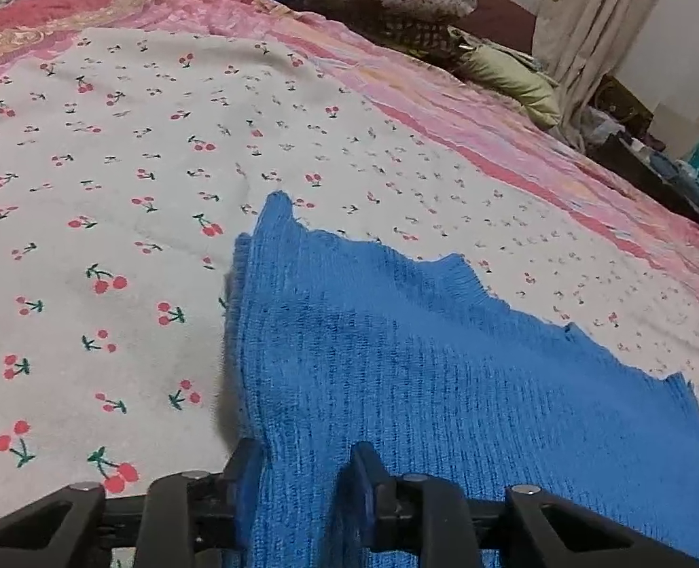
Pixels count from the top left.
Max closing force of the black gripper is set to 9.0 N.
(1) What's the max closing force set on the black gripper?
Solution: The black gripper's max closing force is set to 9.0 N.
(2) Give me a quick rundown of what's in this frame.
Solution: Two black gripper jaws are at a blue ribbed knit garment lying on a white bedspread with a red cherry print, with pillows and a curtain in the background.
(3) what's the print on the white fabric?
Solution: Red cherries with green stems
(4) So how far away from us is pixel [606, 181] in this picture? A rough figure will do.
Solution: 98 centimeters
(5) What is the distance between the camera and the bed at pixel [33, 242]? A rough figure will do.
Solution: 20 centimeters
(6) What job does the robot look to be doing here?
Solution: Handling or folding a garment
